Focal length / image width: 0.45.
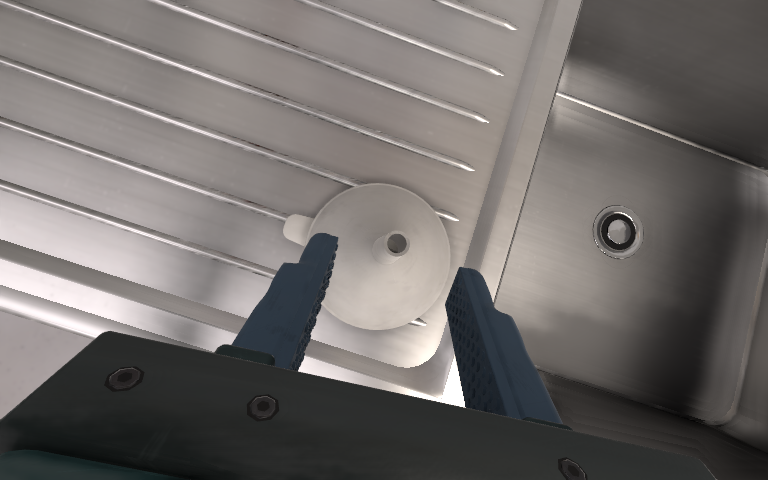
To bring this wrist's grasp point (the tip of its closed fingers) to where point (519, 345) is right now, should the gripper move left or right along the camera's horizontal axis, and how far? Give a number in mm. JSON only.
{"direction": "right", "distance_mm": 37}

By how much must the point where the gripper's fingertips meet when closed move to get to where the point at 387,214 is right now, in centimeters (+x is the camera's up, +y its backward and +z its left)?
(3.0, -9.0, 0.2)

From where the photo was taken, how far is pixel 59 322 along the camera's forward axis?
0.258 meters

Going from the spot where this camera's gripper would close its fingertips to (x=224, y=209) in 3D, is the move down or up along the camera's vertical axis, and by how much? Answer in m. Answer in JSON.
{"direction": "up", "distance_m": 0.037}

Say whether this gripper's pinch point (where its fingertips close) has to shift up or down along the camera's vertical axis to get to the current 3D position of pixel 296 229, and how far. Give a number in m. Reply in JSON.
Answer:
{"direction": "up", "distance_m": 0.022}

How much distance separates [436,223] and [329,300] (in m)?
0.101

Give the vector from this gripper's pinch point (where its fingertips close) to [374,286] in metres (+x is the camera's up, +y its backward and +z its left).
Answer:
(-0.017, -0.082, 0.010)

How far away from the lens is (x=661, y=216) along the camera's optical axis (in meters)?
0.614

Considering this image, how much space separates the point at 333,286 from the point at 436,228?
89mm

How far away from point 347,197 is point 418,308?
100 mm

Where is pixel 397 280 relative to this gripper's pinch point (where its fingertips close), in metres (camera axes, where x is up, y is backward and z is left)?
(-0.013, -0.080, -0.005)

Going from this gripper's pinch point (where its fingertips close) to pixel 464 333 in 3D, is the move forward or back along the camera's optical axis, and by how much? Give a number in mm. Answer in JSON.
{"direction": "back", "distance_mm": 28}

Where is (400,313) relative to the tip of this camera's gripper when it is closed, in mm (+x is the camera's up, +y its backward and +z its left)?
(-41, -113, -8)

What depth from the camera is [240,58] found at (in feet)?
0.967

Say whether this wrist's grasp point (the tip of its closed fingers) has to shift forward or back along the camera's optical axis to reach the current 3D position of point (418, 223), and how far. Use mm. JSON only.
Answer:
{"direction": "forward", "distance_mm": 102}

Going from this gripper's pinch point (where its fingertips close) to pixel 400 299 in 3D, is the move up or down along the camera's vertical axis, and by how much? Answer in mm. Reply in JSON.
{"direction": "down", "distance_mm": 28}

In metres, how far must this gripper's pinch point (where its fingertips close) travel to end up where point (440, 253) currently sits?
0.125

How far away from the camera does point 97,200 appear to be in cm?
27.6

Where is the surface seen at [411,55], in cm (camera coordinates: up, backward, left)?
(15.8, -30.8, -2.3)

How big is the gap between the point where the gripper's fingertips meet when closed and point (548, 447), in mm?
96
